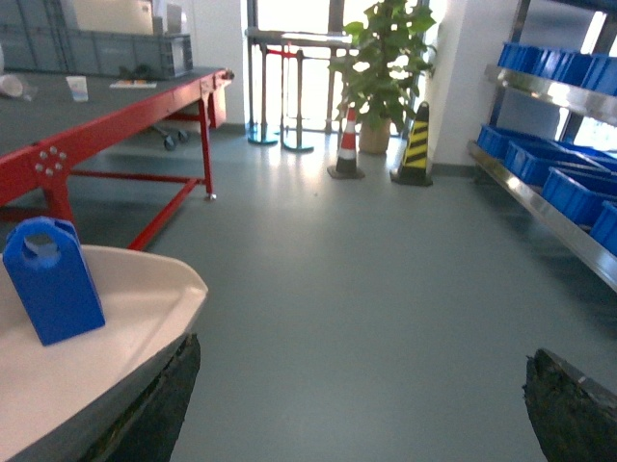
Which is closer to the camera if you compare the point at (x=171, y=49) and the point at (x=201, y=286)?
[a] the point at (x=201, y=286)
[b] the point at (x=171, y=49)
a
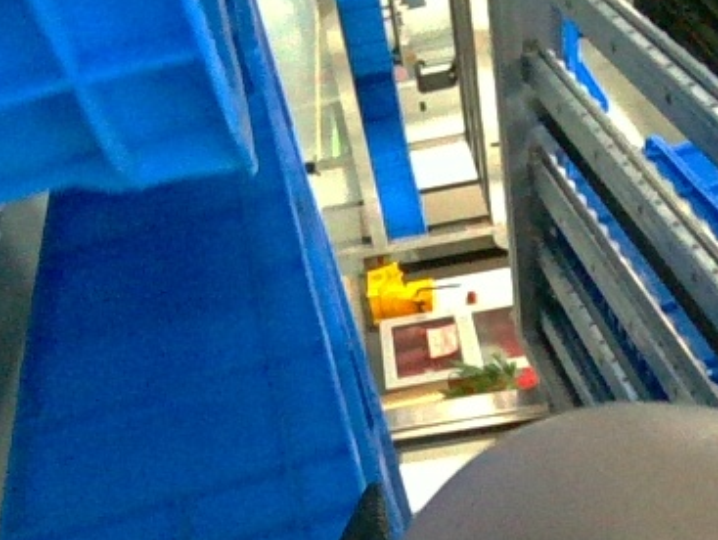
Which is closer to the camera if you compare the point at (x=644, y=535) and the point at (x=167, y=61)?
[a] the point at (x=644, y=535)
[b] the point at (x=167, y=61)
a
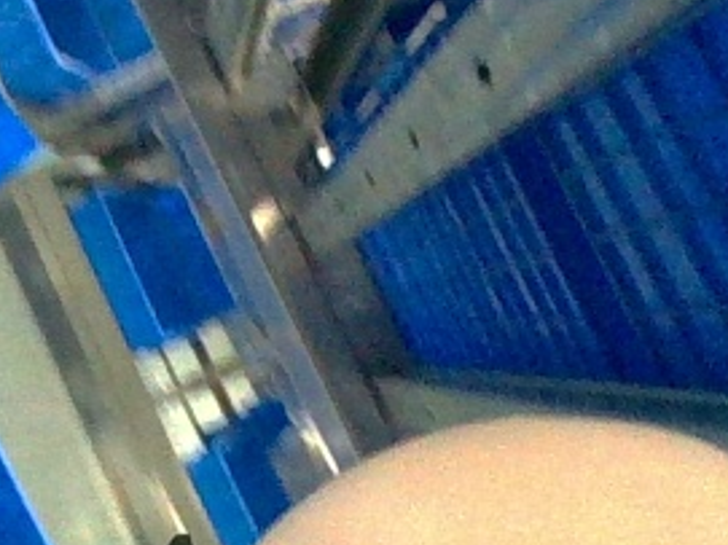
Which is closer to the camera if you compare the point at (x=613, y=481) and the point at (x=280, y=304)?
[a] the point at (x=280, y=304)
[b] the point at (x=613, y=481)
b
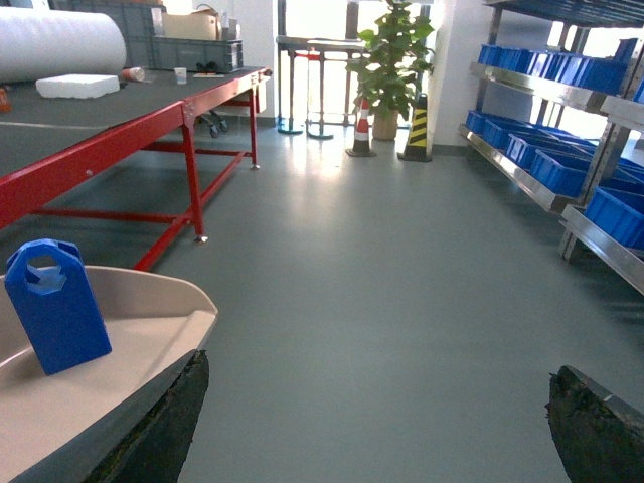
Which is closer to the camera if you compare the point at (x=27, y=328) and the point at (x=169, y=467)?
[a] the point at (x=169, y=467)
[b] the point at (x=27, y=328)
a
